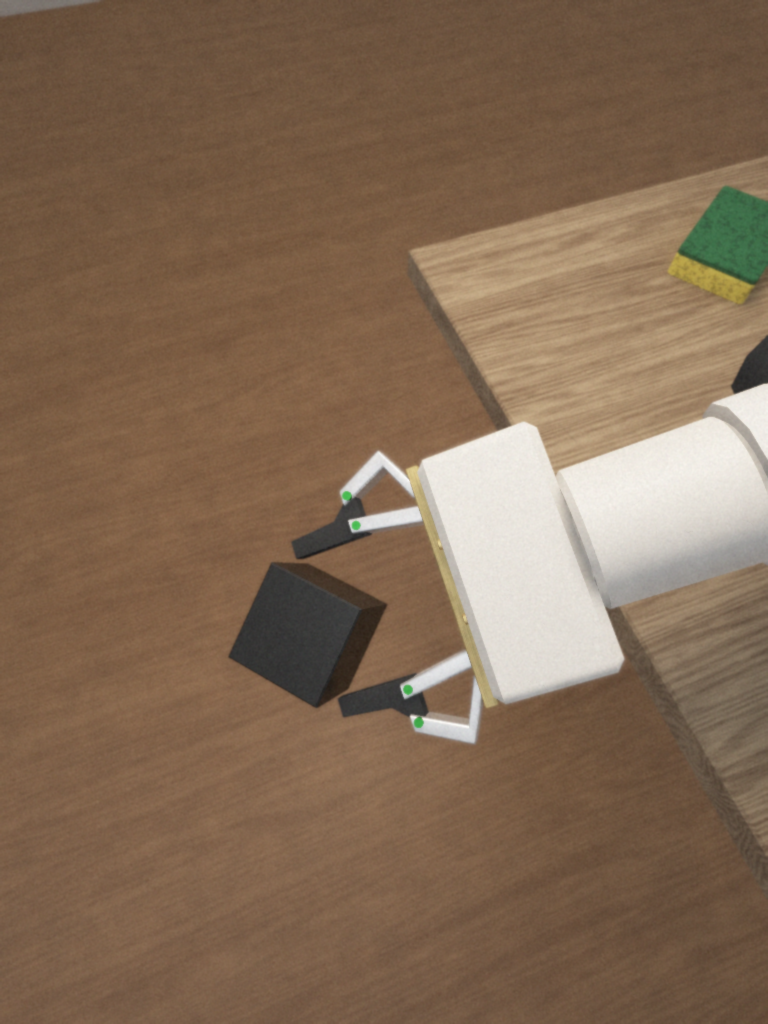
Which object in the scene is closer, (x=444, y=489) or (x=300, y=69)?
(x=444, y=489)

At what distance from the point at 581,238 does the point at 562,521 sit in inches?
15.99

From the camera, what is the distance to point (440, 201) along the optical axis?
1883 millimetres

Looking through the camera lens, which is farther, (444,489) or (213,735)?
(213,735)

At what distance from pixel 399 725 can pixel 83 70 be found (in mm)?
2505

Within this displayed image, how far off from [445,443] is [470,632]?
1217 mm

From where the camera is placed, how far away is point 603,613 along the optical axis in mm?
251

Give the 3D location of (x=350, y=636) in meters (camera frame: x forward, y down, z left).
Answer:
(0.272, 0.055, 0.015)

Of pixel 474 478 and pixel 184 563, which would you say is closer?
pixel 474 478

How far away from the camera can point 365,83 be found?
2.185 metres

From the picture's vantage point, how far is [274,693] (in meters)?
1.192

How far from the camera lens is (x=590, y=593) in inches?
9.89

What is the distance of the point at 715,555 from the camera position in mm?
239

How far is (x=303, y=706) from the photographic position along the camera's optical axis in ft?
3.873

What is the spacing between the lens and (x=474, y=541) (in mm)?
264

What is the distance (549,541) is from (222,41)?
110.15 inches

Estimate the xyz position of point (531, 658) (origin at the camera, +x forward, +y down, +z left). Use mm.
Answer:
(254, 60, -61)
